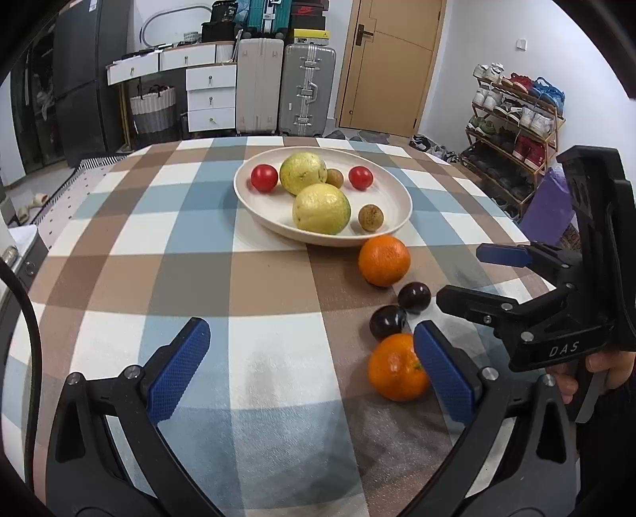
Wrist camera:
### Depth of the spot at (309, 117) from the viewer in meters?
1.81m

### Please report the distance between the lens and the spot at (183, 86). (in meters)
1.47m

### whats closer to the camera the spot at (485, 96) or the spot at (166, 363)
the spot at (166, 363)

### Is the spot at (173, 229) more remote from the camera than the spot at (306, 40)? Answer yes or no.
no

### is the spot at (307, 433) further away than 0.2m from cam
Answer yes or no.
no

